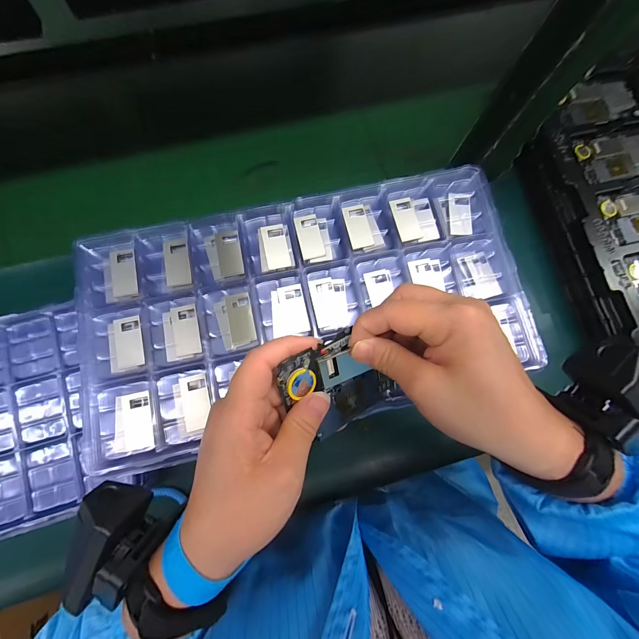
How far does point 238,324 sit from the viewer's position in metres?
0.28

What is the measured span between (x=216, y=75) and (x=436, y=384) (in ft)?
2.28

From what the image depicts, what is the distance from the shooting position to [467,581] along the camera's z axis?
0.18 m

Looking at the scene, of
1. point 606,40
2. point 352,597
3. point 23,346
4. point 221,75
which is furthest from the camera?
point 221,75

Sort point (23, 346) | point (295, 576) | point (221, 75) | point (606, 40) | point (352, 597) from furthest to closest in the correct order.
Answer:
point (221, 75)
point (23, 346)
point (606, 40)
point (295, 576)
point (352, 597)

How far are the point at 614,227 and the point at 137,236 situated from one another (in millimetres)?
540

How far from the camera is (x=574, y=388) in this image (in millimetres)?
181

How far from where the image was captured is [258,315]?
273mm

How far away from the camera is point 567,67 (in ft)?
0.85

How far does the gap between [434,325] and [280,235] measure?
0.18m

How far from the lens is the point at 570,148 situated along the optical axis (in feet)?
1.29

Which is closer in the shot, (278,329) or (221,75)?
(278,329)

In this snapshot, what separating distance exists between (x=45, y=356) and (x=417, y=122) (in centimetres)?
56.4

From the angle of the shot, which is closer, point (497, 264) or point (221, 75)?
point (497, 264)

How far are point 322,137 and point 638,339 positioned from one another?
472mm

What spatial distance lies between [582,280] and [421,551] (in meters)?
0.38

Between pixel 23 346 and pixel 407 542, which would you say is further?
pixel 23 346

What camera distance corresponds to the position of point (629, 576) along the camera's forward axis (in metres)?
0.19

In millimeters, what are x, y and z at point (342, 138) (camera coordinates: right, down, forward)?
(34, -266, 457)

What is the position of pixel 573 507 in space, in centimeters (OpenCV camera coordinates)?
(15.3, 11.4, 18.8)

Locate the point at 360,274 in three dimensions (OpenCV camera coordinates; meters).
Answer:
(0.038, -0.041, 0.287)

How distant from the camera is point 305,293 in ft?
0.91

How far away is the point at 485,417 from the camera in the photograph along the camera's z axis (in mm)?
155
